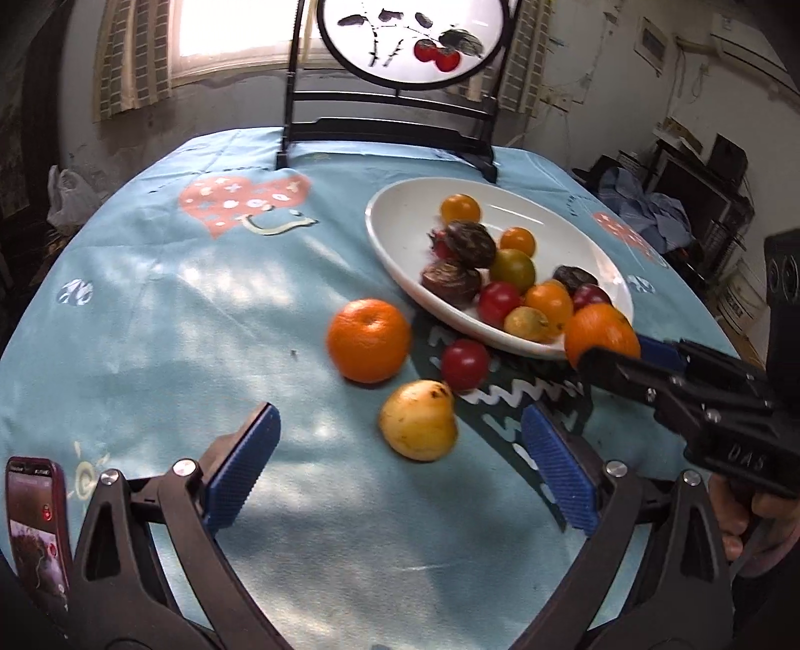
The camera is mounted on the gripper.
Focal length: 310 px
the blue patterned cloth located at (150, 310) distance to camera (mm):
168
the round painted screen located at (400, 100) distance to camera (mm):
408
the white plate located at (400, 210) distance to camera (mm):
285
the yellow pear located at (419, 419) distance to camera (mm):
130
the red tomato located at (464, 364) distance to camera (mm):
169
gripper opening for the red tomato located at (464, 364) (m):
0.029
